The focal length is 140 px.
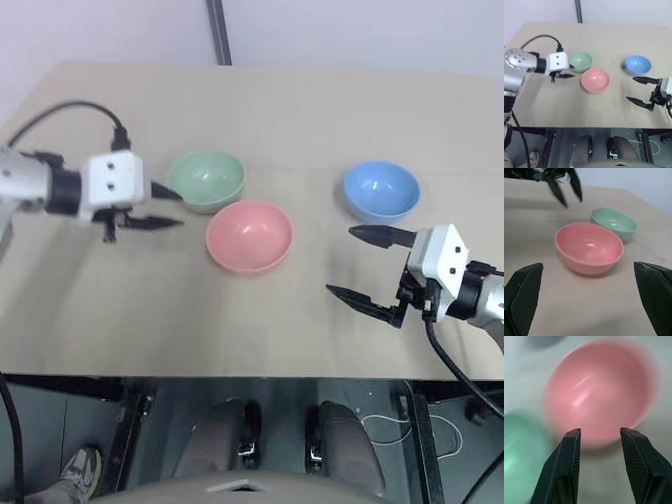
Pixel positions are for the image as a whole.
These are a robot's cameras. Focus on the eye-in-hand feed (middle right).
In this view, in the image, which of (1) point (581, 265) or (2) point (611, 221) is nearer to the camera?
(1) point (581, 265)

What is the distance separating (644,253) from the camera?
0.388m

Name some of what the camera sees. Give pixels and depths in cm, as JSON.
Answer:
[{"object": "pink bowl", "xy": [588, 248], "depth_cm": 32.5}]

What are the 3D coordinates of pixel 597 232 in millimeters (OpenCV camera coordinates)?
(22, -45, 323)

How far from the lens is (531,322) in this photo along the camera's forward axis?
0.075 meters

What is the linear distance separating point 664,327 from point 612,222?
0.391m

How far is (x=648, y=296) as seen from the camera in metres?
0.083

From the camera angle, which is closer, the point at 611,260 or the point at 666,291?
the point at 666,291

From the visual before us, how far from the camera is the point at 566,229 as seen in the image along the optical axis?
0.942 feet

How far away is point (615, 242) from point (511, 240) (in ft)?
0.765

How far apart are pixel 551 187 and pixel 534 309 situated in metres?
0.265

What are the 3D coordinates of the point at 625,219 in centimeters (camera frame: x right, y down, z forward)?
(11.3, -10.1, 42.8)

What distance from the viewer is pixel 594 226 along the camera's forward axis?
31.8cm

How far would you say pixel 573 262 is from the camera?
23.1 centimetres

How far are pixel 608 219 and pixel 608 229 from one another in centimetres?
11.6

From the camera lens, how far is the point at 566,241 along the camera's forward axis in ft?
0.961

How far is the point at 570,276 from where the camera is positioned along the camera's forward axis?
0.257 m

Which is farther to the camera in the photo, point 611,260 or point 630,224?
point 630,224
